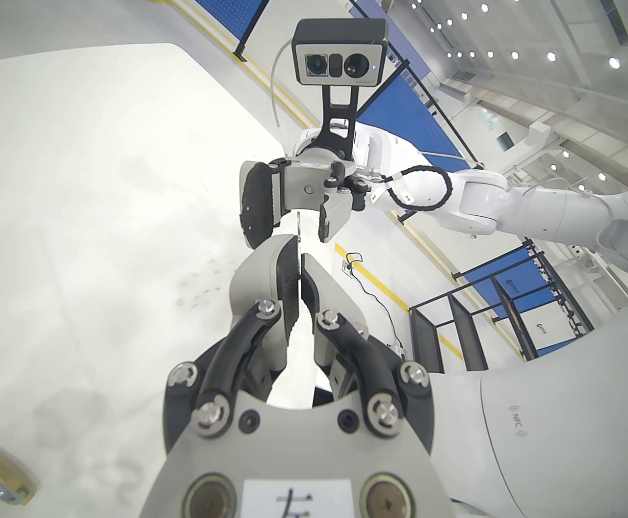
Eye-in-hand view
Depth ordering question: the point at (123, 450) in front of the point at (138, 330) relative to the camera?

yes

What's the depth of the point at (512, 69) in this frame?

around 439.8 cm

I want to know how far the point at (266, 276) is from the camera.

around 9.6 cm

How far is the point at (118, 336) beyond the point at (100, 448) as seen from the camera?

around 4.4 cm

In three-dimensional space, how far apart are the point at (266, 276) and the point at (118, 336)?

around 21.2 cm

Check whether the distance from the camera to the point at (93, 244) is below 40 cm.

yes

